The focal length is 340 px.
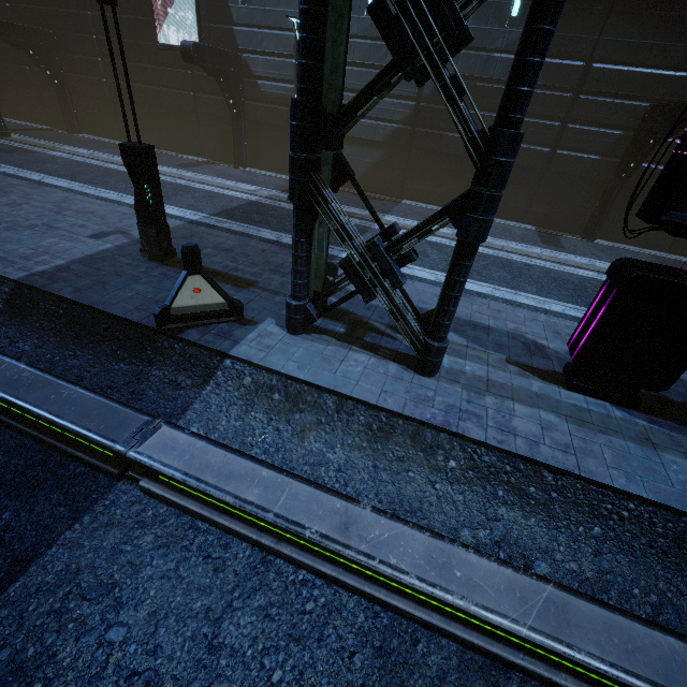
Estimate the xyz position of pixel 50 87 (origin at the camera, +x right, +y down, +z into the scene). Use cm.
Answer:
(-1815, -1588, 2131)

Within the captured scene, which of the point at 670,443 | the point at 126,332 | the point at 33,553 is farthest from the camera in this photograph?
the point at 126,332

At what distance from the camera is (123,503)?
471 cm

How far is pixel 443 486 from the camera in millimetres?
5043

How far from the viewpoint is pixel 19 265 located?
295 inches

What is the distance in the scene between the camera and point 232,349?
5992mm

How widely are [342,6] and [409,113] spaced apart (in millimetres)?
12767

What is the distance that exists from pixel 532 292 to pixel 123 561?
1049 cm

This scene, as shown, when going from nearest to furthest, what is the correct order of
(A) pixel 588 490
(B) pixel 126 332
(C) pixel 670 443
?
(A) pixel 588 490
(C) pixel 670 443
(B) pixel 126 332

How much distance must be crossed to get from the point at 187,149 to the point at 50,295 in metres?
17.4

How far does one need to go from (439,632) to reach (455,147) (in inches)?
678

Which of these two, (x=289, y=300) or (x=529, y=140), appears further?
(x=529, y=140)

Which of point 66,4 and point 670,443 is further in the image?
point 66,4

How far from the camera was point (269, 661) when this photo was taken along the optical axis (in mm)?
3590

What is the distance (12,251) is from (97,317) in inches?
143

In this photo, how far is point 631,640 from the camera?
138 inches

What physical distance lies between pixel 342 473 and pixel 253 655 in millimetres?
2272

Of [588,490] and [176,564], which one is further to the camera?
[588,490]

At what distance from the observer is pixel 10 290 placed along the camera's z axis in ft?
23.2

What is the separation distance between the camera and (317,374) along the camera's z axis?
573 cm

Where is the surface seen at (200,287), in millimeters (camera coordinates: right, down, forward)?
(-2713, -1067, 6504)

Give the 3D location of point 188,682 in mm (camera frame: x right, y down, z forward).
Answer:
(-1535, 3353, 3400)

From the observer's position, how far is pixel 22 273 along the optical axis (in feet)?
23.7
